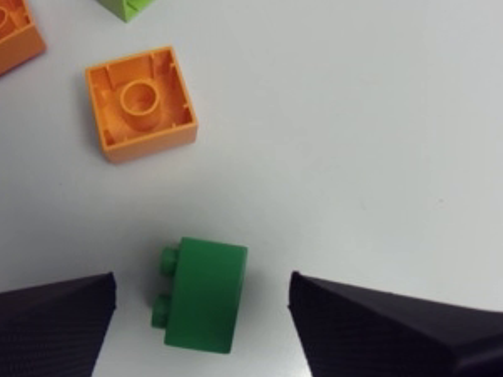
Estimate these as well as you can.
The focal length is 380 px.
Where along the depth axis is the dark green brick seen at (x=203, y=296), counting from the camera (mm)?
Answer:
103 mm.
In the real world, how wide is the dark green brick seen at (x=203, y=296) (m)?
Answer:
0.020 m.
